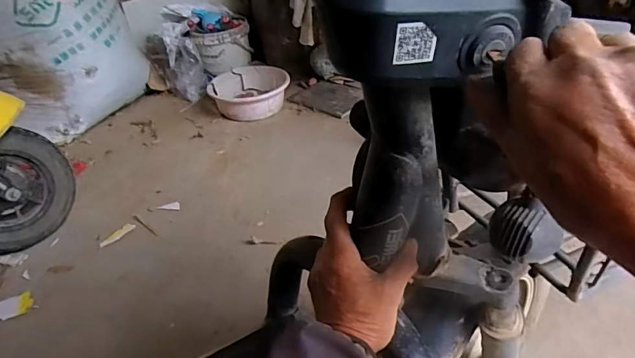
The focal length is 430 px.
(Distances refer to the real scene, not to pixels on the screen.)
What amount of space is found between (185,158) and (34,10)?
24.68 inches

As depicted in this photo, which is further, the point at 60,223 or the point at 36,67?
the point at 36,67

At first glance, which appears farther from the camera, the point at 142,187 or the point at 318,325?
the point at 142,187

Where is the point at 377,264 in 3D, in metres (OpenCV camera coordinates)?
(0.052, 0.075, 0.372)

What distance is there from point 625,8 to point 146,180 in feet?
6.75

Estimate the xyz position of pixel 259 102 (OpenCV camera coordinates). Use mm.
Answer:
(-215, -285, 1582)

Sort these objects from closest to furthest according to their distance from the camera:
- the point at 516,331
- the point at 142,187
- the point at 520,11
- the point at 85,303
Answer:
the point at 520,11
the point at 516,331
the point at 85,303
the point at 142,187

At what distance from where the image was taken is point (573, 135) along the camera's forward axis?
0.611 feet

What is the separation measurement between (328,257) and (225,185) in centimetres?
103.3

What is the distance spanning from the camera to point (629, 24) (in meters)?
1.79

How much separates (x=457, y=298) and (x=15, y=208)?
46.31 inches

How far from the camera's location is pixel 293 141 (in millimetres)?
1510

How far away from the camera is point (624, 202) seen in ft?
0.59

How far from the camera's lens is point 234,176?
4.564ft

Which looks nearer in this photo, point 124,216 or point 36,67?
point 124,216

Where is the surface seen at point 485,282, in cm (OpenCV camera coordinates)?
(17.0, 10.5, 43.2)

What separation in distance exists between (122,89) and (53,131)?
29.6cm

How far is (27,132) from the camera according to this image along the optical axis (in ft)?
3.59

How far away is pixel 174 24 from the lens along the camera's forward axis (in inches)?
66.02

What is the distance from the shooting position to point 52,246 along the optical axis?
117.7 cm

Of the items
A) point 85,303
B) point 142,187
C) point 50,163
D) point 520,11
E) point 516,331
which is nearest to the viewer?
point 520,11

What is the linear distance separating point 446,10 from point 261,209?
1079 mm

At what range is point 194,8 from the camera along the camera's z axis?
1.75 m
